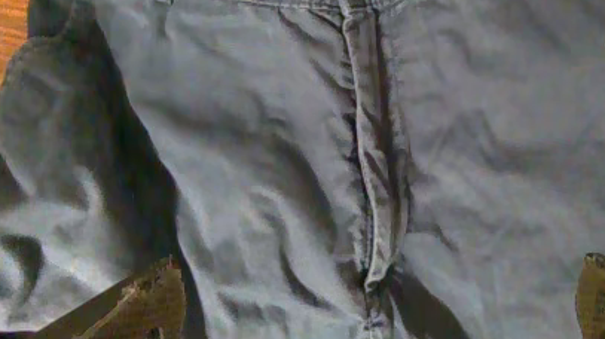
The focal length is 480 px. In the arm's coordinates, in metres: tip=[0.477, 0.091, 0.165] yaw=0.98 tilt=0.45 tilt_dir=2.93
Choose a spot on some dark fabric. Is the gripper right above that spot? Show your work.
Dark fabric: at (378, 147)
Spot straight below the gripper: (431, 177)
Gap right in the image ~ -0.027 m
Gap up in the image ~ 0.017 m
Image right, in the arm's axes = (cos(yaw), sin(yaw)) = (cos(0.98), sin(0.98)) = (0.557, 0.830)
Image up, in the arm's axes = (-sin(yaw), cos(yaw)) = (-0.830, 0.557)
Move = gap right * image right + gap up * image up = -0.027 * (0.557, 0.830) + 0.017 * (-0.830, 0.557) = (-0.029, -0.013) m
New position = tip + move = (0.477, 0.091) + (-0.029, -0.013) = (0.448, 0.078) m
Distance to move = sqrt((-0.029)**2 + (-0.013)**2) = 0.032 m
Lined up (within 0.02 m)? 0.032 >= 0.02, so no
